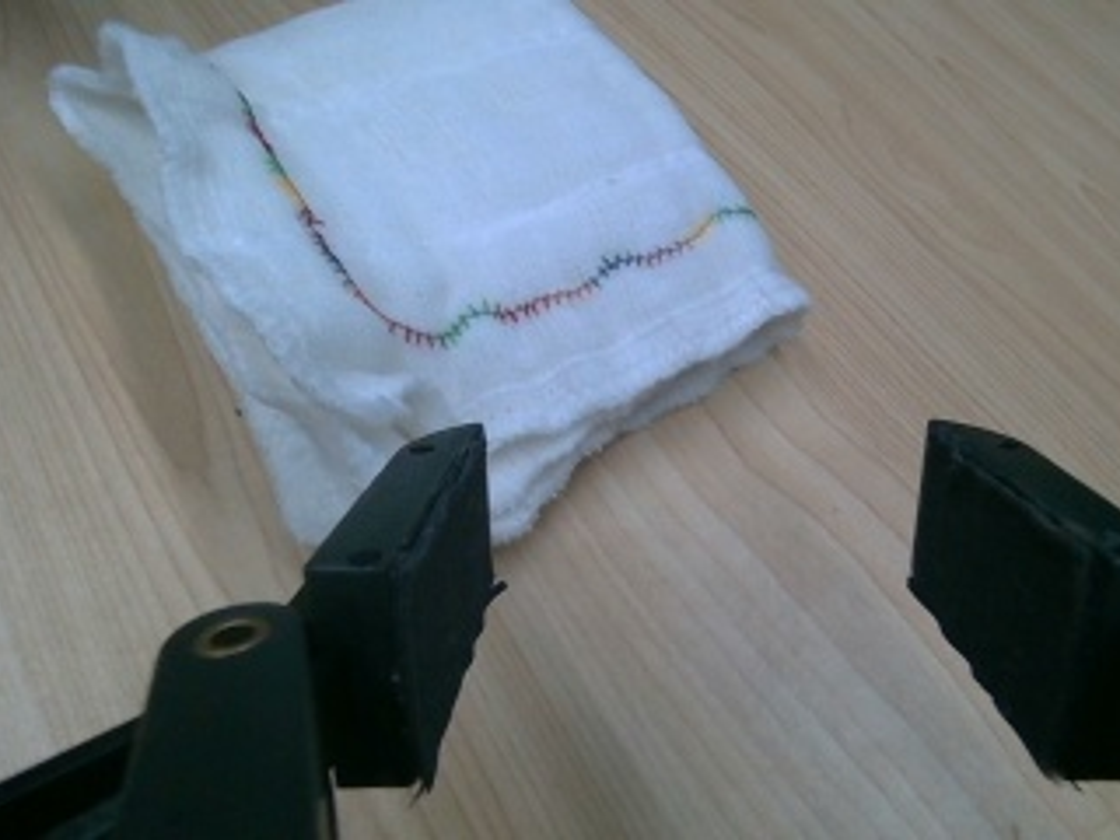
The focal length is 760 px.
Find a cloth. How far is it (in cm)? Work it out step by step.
Pixel: (446, 218)
Edge pixels: (208, 339), (653, 88)
Span in pixels = √((653 − 208)² + (339 − 88)²) = 511 px
Physical span ≈ 12.3 cm
Distance from the camera = focal length × physical span ÷ span in pixels = 760 × 12.3 ÷ 511 = 18.3 cm
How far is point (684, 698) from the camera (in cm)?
15.6
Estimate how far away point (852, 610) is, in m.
0.17
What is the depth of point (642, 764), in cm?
14.8
